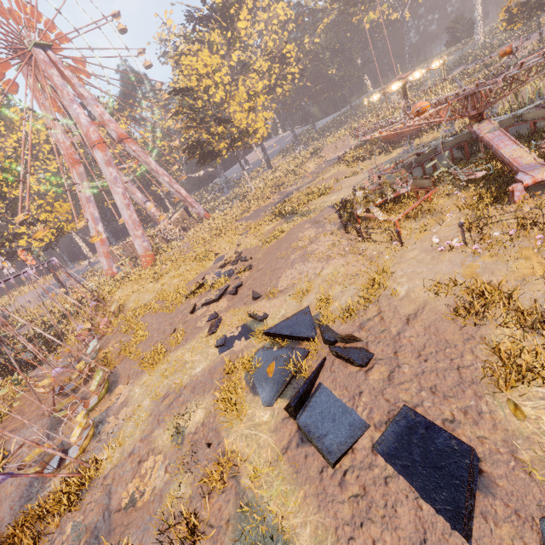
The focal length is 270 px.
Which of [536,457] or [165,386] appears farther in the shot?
[165,386]

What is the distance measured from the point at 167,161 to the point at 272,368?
70280 millimetres

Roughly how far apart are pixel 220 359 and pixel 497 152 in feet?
43.5

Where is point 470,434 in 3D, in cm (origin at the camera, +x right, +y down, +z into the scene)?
(336, 275, 462)

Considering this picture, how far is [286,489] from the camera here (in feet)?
16.8

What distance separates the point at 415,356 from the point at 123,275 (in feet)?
107

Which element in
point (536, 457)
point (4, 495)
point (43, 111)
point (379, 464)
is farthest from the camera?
point (43, 111)

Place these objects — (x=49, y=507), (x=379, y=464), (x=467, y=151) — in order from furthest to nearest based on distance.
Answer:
1. (x=467, y=151)
2. (x=49, y=507)
3. (x=379, y=464)

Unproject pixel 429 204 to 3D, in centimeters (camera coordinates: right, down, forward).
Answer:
(698, -301, 1210)

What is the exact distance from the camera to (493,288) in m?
6.50

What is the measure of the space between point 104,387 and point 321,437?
33.0ft

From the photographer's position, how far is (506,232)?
811 centimetres

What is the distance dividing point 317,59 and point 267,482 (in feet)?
259

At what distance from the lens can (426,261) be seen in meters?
8.73

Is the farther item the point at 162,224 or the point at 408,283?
the point at 162,224

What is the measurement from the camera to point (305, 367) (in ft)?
24.6

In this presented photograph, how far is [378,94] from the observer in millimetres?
27359

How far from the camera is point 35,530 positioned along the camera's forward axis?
7355mm

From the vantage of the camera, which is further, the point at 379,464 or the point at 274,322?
the point at 274,322

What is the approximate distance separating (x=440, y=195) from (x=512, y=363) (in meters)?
9.63

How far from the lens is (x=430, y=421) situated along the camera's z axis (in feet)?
16.3

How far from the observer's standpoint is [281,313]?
424 inches

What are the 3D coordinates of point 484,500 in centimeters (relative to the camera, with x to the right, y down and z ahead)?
(303, 326, 390)
